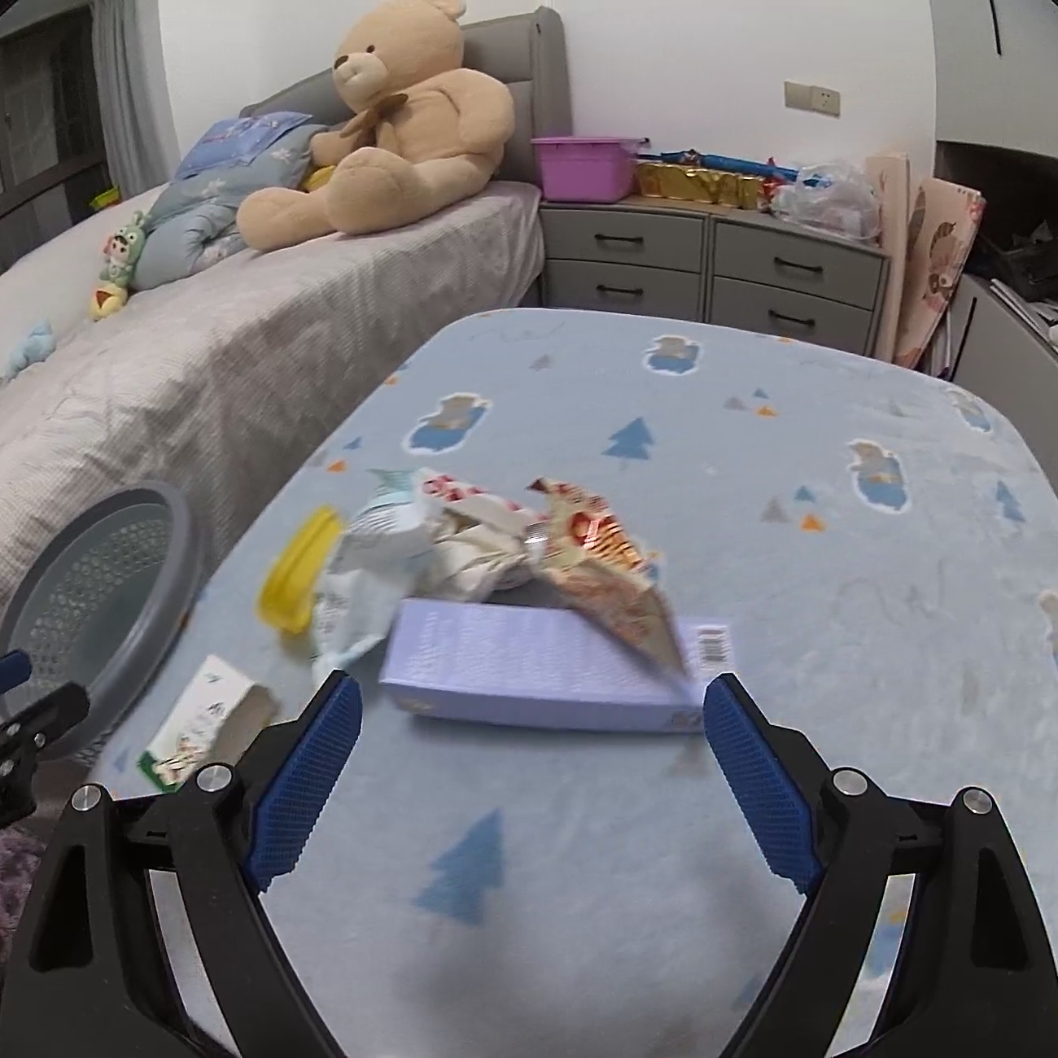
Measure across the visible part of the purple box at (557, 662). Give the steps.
Actual span ~ 5.1 cm
Edges: (553, 727), (562, 610)
Span in the image = sqrt((562 - 553)**2 + (727 - 610)**2) = 117 px
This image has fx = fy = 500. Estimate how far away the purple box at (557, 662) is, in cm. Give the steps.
Depth = focal length * actual span / span in the image = 500 * 5.1 / 117 = 21.8 cm
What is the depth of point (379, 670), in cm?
24.6
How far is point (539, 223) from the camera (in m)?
1.16
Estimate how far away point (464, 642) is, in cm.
20.6
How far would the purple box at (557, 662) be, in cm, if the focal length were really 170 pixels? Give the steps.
Depth = focal length * actual span / span in the image = 170 * 5.1 / 117 = 7.4 cm
